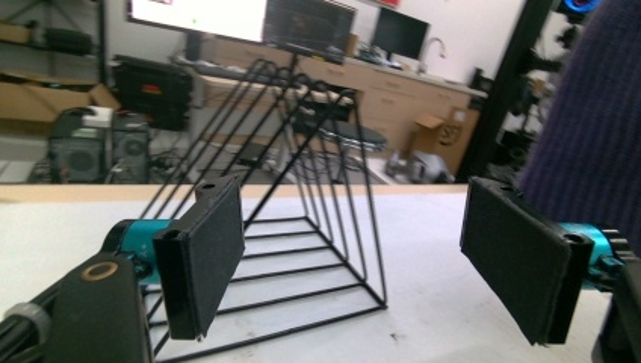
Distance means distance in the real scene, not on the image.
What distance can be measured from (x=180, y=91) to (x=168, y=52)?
49.2 cm

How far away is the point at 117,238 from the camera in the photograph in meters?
0.07

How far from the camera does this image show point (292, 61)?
2007 millimetres

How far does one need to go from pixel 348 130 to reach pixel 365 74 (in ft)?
5.62

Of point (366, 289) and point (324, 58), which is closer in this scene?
point (366, 289)

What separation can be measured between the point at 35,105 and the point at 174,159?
0.84 m

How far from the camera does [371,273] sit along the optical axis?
340 mm

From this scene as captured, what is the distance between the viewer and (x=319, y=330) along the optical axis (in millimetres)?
255

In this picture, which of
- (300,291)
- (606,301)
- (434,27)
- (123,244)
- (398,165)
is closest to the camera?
(123,244)

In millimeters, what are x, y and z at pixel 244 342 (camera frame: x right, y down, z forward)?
(-53, 112, 227)

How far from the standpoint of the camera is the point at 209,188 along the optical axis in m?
0.09

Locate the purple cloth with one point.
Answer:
[597, 114]

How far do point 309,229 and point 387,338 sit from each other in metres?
0.16

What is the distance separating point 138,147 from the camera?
149.1 cm

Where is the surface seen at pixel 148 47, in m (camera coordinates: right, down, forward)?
(-1.400, -1.089, 2.653)

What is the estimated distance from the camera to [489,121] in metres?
1.38

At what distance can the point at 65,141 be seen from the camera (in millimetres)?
1200

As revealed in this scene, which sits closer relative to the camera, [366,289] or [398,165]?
[366,289]
